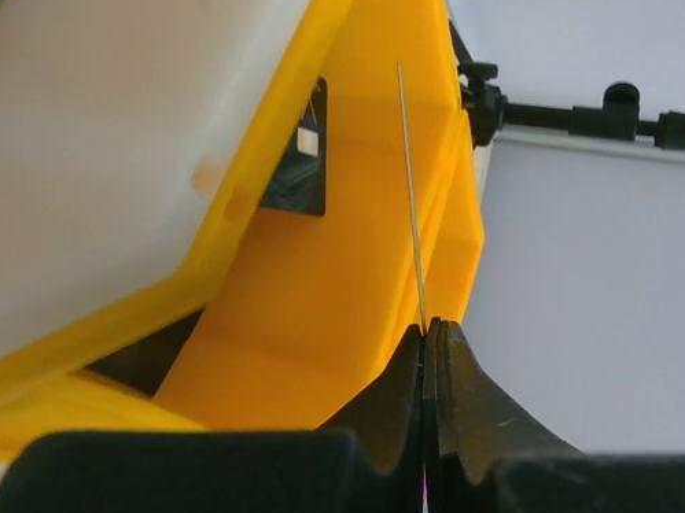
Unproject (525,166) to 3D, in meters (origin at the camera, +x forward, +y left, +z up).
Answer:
(0.769, -0.245, 0.121)

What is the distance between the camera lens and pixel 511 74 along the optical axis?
0.608 metres

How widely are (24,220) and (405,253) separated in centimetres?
13.8

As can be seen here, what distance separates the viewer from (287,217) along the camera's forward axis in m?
0.239

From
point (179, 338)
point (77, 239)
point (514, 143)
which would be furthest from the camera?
point (514, 143)

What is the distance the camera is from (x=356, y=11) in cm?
20.8

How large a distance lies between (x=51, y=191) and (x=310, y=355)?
0.120 m

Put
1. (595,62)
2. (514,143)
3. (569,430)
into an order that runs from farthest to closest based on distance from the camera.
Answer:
(514,143) > (569,430) > (595,62)

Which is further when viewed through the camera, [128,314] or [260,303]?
[260,303]

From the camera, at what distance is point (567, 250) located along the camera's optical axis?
731 mm

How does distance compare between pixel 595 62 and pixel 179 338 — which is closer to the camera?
pixel 179 338

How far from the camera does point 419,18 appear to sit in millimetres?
205

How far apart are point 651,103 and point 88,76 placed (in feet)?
1.976

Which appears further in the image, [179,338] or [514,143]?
[514,143]

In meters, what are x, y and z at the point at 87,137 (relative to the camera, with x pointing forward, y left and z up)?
(0.111, 0.044, 0.021)

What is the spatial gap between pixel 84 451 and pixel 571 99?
670 millimetres

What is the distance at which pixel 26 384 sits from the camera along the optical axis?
11.2cm

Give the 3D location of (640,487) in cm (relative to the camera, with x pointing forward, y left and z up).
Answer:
(3.0, -1.6, -1.3)

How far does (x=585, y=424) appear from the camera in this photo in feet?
2.275

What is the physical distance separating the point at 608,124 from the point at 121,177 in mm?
311

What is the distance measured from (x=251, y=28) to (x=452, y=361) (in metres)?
0.073

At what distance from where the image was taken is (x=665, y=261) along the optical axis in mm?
682

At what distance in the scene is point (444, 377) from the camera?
106 millimetres
